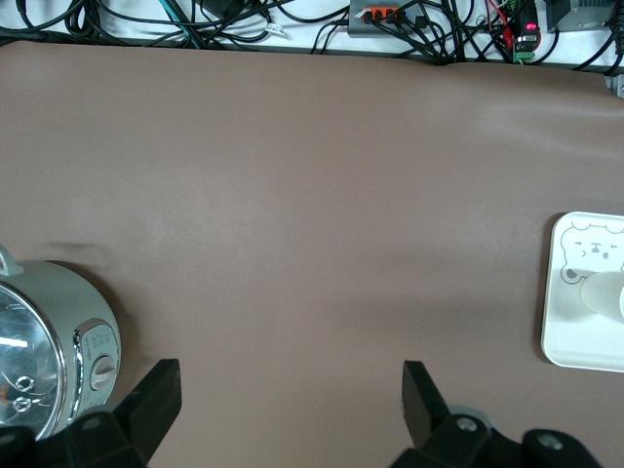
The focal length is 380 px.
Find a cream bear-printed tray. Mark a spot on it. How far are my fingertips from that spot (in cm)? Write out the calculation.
Where the fingertips would meet: at (291, 381), depth ≈ 16.4 cm
Cream bear-printed tray: at (581, 338), depth ≈ 53.9 cm
Ahead = object depth - fingertip depth = 53.9 - 16.4 = 37.5 cm
Right of the fingertips ≈ 39.4 cm
Down from the fingertips ≈ 8.3 cm
Total distance = √(ahead² + right² + down²) = √(37.5² + 39.4² + 8.3²) = 55.0 cm
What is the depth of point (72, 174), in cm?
54.7
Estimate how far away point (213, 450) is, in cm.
54.3
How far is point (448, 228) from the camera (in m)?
0.54
